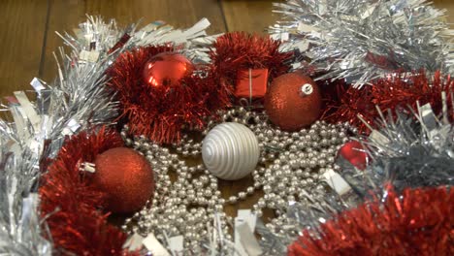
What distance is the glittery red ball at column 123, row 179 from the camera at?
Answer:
~32.9 inches
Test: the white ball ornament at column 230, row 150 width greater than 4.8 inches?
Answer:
no
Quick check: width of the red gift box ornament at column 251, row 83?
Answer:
~1.4 inches
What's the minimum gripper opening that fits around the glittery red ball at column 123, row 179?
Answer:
~2.5 inches
